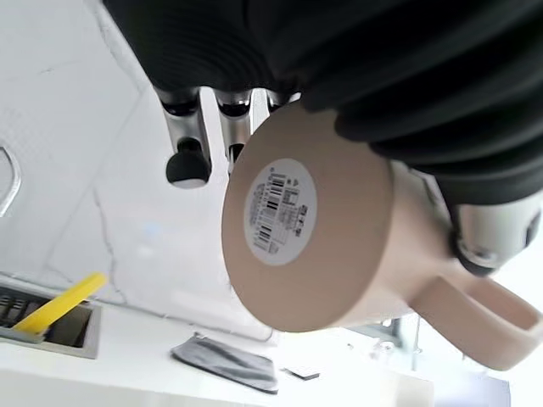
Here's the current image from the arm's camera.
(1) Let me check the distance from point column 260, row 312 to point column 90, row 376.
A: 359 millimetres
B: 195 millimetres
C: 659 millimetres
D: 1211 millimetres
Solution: A: 359 millimetres
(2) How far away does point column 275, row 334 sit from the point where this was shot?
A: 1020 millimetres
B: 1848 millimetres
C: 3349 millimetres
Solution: A: 1020 millimetres
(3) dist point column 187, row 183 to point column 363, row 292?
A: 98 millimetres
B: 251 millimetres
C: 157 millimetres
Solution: A: 98 millimetres
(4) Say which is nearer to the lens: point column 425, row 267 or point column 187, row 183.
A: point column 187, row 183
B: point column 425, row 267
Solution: B: point column 425, row 267
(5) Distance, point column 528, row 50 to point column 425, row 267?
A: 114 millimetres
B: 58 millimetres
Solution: B: 58 millimetres
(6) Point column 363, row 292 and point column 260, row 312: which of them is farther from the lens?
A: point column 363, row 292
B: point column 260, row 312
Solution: B: point column 260, row 312
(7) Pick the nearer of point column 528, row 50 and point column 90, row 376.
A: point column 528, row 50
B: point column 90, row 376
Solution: A: point column 528, row 50
